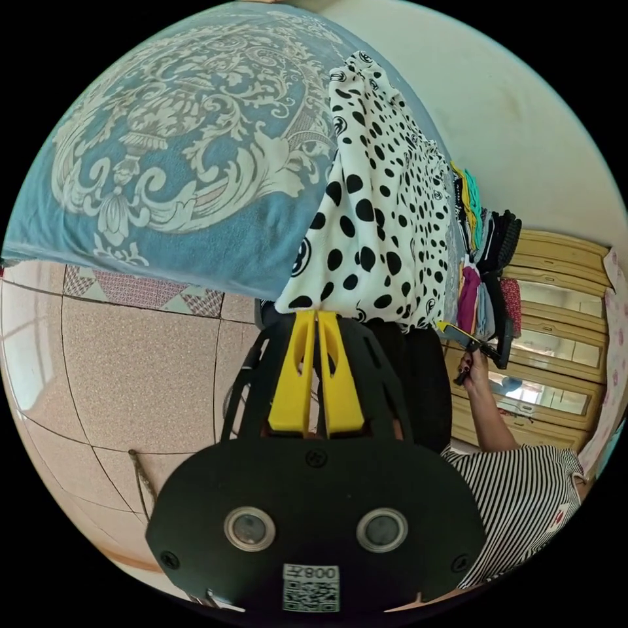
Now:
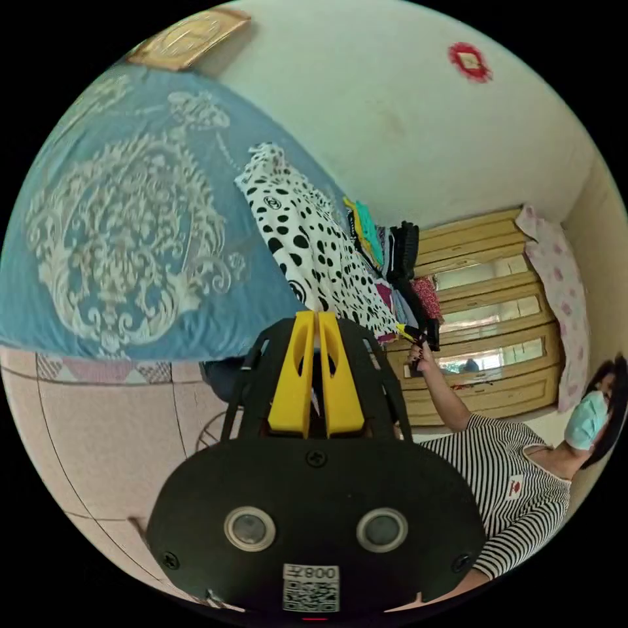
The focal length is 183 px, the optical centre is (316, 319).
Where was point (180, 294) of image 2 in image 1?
[272, 164]
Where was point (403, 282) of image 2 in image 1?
[492, 276]
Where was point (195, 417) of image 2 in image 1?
[237, 361]
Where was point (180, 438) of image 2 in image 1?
[213, 381]
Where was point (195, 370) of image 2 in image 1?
[249, 310]
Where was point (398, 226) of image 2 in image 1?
[500, 213]
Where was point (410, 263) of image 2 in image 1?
[505, 258]
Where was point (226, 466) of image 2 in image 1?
on the gripper
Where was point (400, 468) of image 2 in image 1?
on the gripper
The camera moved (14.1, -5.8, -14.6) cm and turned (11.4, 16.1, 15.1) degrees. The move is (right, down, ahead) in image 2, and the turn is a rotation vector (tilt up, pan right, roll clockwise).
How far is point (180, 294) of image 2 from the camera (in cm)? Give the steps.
In image 1: (272, 164)
Lens distortion: too large to triangulate
Depth ≈ 29.5 cm
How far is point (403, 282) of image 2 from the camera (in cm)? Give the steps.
In image 1: (492, 276)
Lens distortion: too large to triangulate
Depth ≈ 157.1 cm
